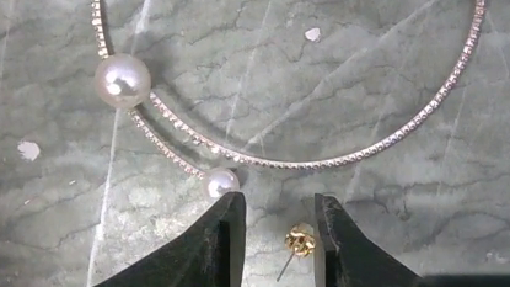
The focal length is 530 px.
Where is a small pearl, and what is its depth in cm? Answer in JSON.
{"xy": [223, 182], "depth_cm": 15.9}
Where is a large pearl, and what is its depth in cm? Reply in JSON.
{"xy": [122, 76], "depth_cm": 14.7}
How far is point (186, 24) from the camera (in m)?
0.155
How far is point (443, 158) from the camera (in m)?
0.158
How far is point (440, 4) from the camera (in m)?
0.147
